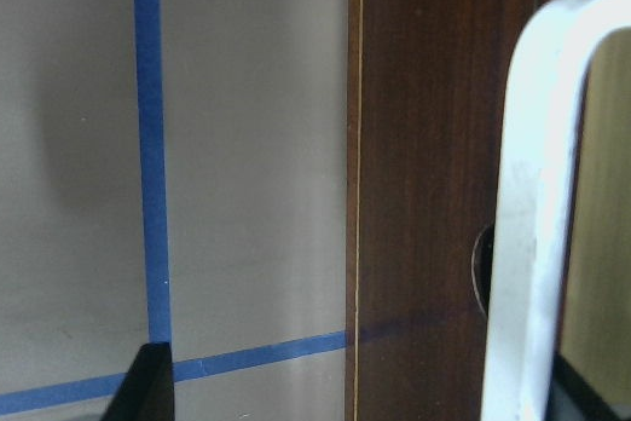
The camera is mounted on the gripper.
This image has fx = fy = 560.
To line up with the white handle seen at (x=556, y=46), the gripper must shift right.
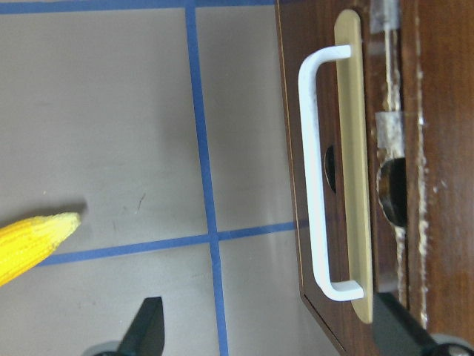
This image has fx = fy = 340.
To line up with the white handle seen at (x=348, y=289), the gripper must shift right.
